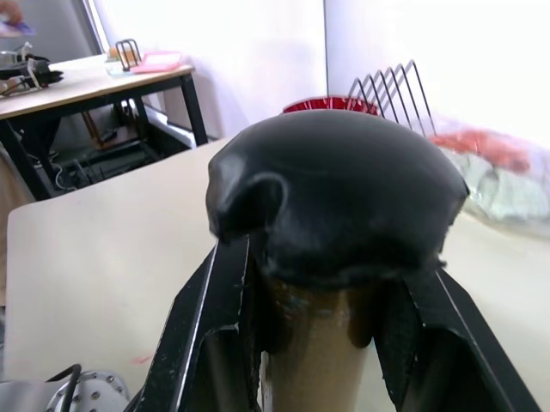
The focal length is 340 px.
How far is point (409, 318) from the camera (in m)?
0.06
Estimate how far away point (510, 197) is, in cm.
46.5
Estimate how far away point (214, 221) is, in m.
0.06
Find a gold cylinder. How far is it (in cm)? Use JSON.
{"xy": [320, 330], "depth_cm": 6.6}
